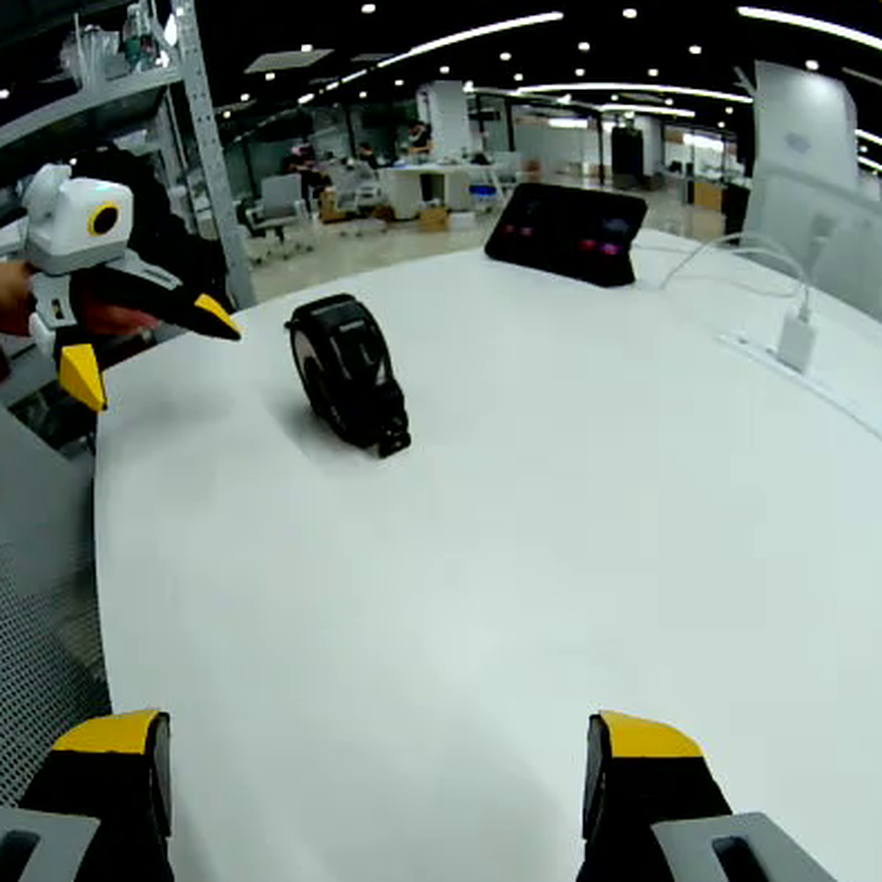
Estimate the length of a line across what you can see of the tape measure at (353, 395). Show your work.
Actual size ≈ 10.7 cm
Endpoints: (321, 298), (373, 452)
Size in pixels = √((373 - 321)² + (452 - 298)²) = 163 px
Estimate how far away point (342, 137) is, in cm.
464.3
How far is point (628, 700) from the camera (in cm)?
14.8
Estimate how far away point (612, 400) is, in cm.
30.8
